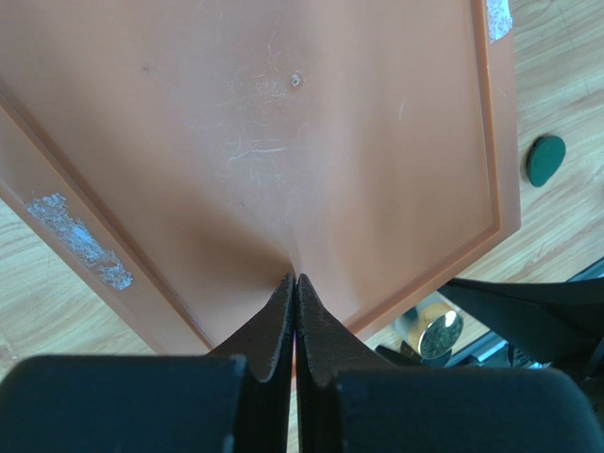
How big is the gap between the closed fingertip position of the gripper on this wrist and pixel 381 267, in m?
0.039

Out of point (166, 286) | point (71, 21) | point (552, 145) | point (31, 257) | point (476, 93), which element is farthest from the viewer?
point (552, 145)

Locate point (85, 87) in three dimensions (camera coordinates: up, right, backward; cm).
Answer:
(3.3, -5.1, -9.5)

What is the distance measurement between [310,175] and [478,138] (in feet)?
0.249

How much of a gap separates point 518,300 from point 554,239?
0.342 m

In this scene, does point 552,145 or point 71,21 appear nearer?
point 71,21

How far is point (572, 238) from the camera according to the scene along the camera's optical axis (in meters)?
0.511

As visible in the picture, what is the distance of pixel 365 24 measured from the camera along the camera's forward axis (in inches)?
4.84

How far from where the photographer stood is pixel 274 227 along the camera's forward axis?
0.134 metres

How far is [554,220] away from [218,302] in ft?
1.552

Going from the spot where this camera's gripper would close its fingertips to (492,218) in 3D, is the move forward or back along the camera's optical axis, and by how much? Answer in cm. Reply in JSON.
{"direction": "forward", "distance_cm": 3.8}

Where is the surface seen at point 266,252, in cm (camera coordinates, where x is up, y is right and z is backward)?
(-0.9, -1.2, -13.6)

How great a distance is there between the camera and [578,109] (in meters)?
0.412

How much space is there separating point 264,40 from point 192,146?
0.035m

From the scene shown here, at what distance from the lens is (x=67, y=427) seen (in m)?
0.030

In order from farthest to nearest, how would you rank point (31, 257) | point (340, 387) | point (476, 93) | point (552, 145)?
1. point (552, 145)
2. point (31, 257)
3. point (476, 93)
4. point (340, 387)

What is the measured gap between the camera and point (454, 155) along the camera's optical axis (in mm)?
160

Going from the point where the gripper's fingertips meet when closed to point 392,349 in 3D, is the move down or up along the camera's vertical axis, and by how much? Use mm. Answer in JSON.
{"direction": "down", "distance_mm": 113}

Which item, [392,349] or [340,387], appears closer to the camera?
[340,387]

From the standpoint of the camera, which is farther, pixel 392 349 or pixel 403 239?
pixel 392 349

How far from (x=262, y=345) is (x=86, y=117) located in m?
0.069

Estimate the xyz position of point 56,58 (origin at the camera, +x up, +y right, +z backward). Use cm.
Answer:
(3.8, -5.5, -9.1)

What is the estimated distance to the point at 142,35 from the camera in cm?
9.7

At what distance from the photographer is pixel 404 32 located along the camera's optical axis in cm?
12.9

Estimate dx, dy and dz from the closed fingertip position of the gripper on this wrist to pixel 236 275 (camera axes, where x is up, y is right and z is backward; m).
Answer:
(0.004, -0.019, 0.015)

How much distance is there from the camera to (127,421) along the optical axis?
0.099 ft

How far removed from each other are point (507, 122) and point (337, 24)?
0.276 feet
